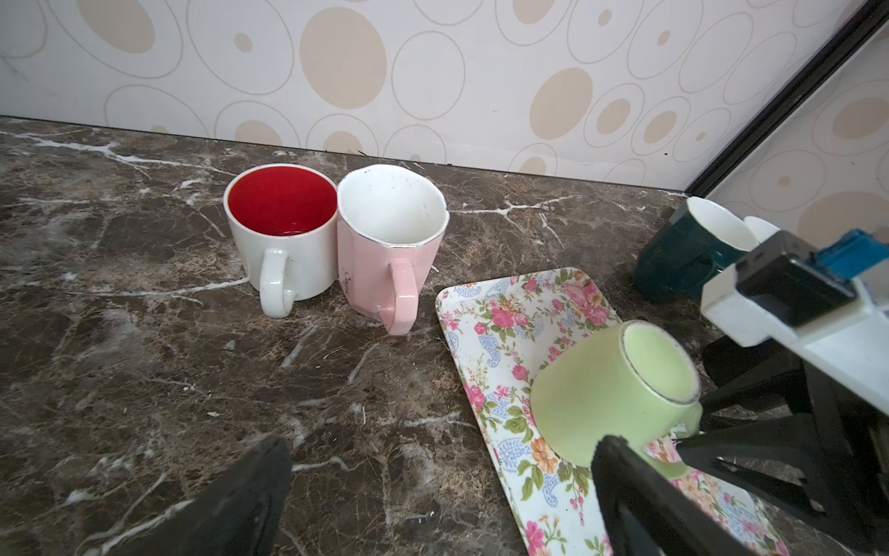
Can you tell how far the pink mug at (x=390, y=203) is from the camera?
26.6cm
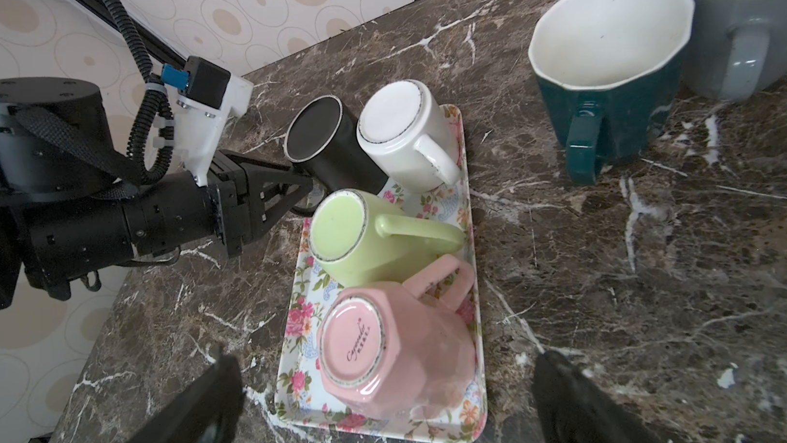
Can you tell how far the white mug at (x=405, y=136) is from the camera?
28.8cm
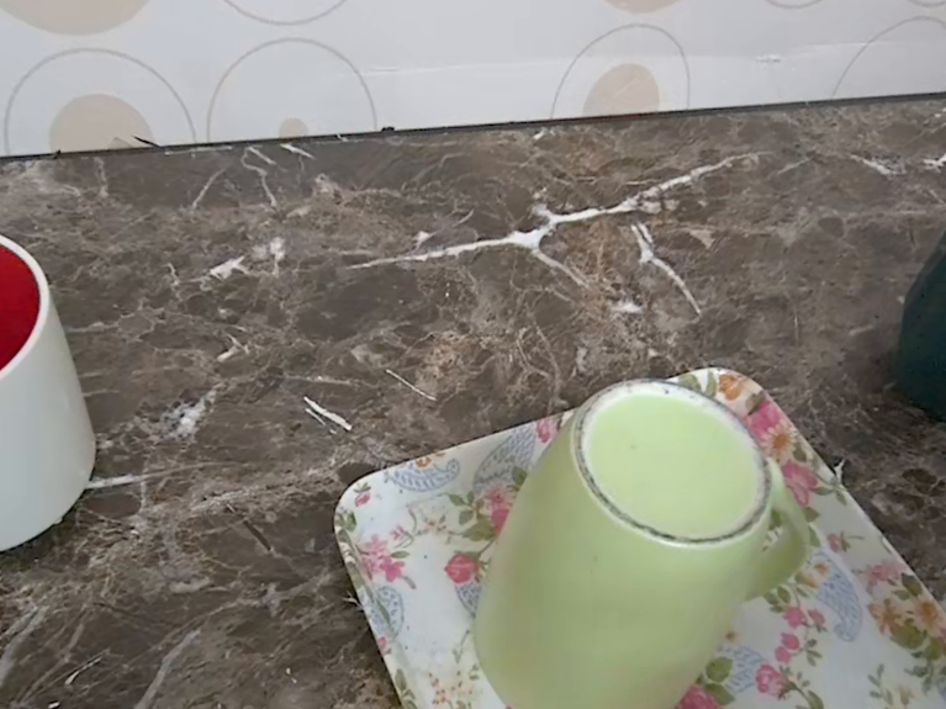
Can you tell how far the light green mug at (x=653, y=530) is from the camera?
22.0cm
